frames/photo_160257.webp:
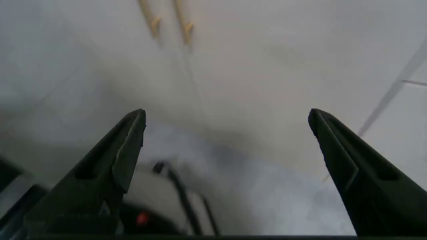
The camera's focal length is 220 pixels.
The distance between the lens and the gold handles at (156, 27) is 444 mm.
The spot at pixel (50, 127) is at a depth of 712 mm.
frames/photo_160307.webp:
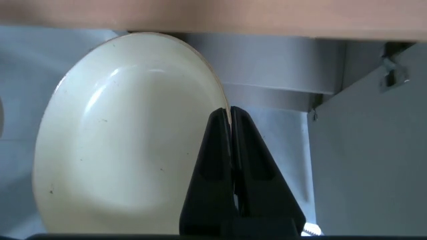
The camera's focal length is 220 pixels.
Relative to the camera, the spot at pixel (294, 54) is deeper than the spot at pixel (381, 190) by 234 mm.
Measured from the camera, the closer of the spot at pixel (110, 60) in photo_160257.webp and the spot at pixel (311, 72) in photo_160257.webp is the spot at pixel (311, 72) in photo_160257.webp.
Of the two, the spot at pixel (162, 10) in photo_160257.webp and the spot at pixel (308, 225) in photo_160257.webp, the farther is the spot at pixel (308, 225) in photo_160257.webp.
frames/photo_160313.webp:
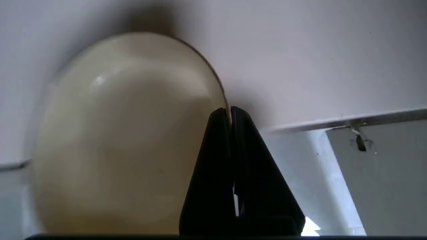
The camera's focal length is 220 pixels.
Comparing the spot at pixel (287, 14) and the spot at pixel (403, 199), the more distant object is the spot at pixel (403, 199).
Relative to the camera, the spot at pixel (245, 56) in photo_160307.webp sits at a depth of 593 mm.
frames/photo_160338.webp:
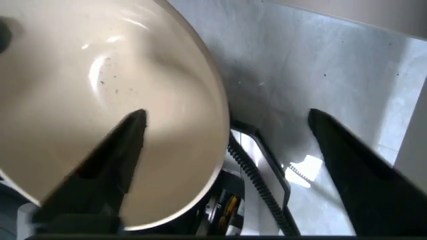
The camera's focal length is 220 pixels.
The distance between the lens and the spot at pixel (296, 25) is 559 mm.
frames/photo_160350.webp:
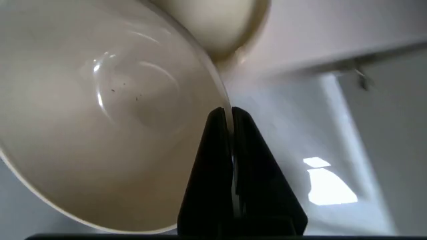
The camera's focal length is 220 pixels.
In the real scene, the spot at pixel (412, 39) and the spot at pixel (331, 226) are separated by 591 mm, point to point.
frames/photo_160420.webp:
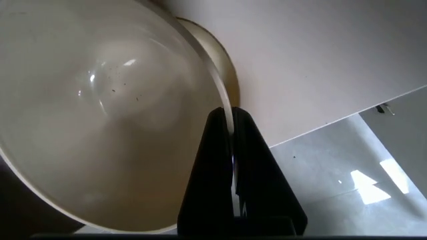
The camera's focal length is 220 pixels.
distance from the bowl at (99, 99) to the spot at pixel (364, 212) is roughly 644 mm
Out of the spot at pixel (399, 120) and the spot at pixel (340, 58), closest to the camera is the spot at pixel (340, 58).
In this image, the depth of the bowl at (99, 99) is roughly 185 mm.
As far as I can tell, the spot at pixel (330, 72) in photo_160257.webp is 345 mm from the camera.
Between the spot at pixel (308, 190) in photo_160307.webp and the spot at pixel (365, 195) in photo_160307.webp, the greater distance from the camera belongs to the spot at pixel (308, 190) in photo_160307.webp.
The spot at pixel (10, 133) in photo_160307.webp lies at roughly 561 mm from the camera.
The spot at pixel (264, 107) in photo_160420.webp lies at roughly 209 mm from the camera.
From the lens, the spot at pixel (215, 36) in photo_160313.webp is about 185 mm away.
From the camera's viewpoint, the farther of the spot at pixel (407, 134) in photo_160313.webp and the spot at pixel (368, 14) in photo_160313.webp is the spot at pixel (407, 134) in photo_160313.webp.
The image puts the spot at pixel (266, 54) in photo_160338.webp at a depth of 603 mm.
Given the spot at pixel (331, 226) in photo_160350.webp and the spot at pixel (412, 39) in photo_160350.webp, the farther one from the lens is the spot at pixel (331, 226) in photo_160350.webp.
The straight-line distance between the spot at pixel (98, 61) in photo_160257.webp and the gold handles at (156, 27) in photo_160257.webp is 356 mm.
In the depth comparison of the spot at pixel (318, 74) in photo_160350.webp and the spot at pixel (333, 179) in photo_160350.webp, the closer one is the spot at pixel (318, 74) in photo_160350.webp.
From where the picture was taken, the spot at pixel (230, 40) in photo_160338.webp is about 618 mm away.
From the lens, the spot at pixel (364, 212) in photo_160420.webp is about 541 mm away.
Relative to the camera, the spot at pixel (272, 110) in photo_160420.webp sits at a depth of 207 mm.
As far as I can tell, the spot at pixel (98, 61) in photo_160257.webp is 696 mm from the camera.
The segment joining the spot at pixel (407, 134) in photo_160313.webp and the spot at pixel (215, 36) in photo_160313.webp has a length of 230 mm.
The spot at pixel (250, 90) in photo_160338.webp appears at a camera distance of 646 mm.
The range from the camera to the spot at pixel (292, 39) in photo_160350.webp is 229 mm.
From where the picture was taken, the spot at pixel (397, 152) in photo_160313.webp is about 256 mm away.
